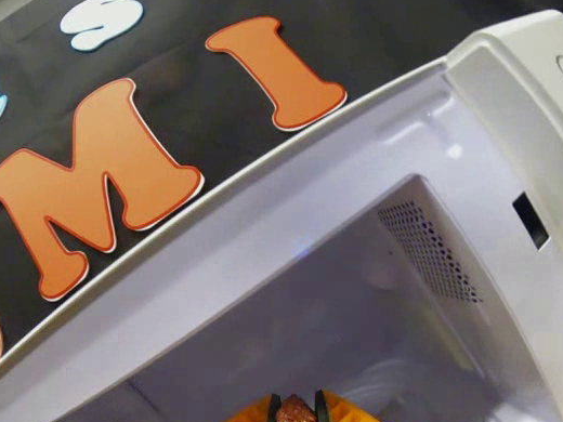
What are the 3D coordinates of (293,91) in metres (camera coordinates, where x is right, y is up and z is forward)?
(0.021, 0.246, 0.587)

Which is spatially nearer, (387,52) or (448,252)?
(448,252)

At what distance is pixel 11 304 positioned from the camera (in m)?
0.466

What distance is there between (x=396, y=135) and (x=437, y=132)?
16 millimetres

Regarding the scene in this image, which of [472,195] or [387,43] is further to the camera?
[387,43]

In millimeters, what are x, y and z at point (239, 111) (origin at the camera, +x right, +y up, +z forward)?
(-72, 195, 569)

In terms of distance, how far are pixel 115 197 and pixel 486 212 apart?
54.3 cm

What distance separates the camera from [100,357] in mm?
77

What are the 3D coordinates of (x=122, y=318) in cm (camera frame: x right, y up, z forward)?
(-4.2, -3.1, 7.9)

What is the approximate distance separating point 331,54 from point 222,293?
25.85 inches

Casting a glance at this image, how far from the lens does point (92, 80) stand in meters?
0.553

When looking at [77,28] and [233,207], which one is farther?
[77,28]

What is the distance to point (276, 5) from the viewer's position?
2.047 feet

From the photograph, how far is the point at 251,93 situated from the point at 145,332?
1.865 feet

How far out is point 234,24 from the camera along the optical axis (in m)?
0.603

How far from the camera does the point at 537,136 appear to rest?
0.297 feet

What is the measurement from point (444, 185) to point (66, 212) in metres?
0.583

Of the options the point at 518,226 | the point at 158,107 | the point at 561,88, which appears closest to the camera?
the point at 561,88

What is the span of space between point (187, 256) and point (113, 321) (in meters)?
0.029

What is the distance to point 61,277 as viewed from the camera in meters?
0.490

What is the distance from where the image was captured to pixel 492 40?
0.280ft

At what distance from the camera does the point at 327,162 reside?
9.3 cm

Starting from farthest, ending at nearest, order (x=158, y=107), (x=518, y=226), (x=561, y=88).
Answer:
(x=158, y=107) > (x=518, y=226) > (x=561, y=88)
